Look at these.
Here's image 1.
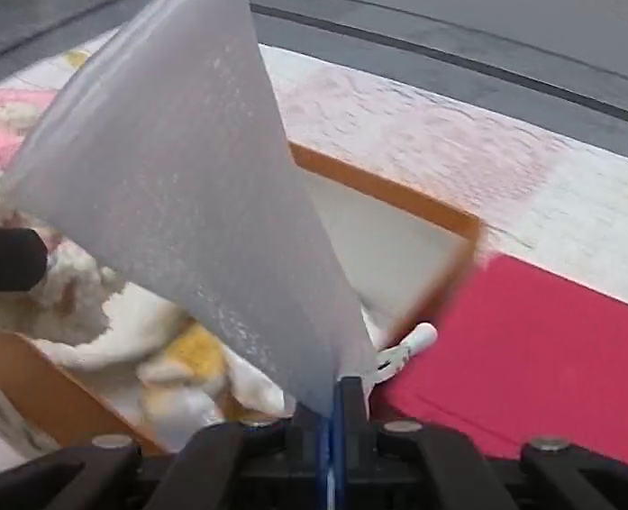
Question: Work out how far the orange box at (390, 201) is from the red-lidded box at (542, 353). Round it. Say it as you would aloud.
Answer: six inches

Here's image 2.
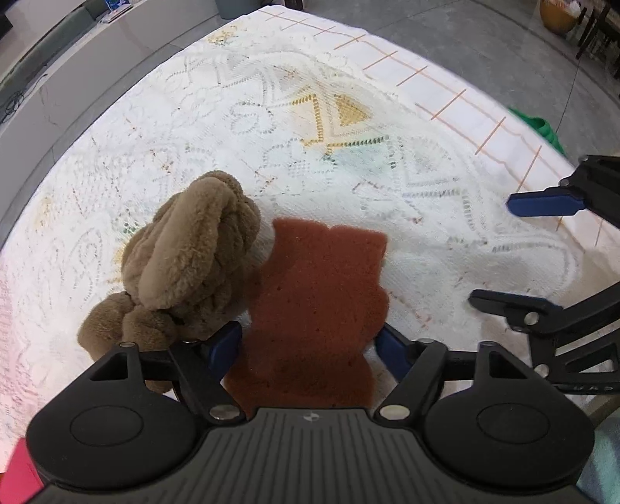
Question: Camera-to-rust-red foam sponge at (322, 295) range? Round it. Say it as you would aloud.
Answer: five inches

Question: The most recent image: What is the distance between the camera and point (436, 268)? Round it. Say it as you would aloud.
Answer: six inches

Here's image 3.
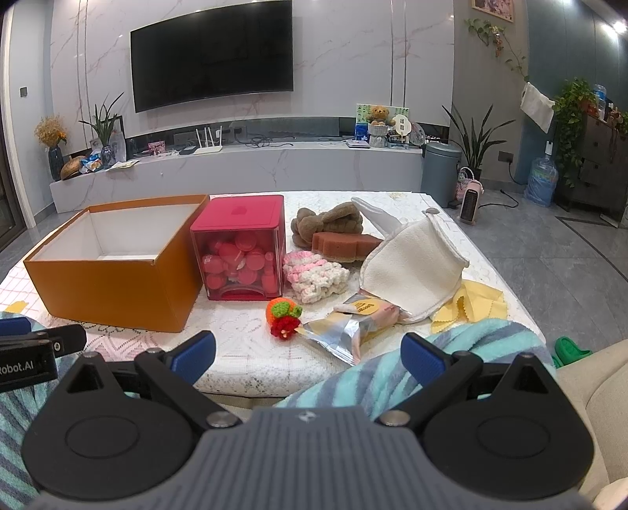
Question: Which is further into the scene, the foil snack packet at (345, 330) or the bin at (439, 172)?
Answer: the bin

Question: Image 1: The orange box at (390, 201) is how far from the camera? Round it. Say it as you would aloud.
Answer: sixteen inches

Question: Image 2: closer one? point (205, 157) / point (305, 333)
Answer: point (305, 333)

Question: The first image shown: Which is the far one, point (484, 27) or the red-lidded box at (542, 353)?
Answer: point (484, 27)

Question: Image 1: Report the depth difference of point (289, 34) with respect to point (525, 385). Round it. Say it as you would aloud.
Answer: sixty-two inches

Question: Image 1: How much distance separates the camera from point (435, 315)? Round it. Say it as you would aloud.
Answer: thirteen inches

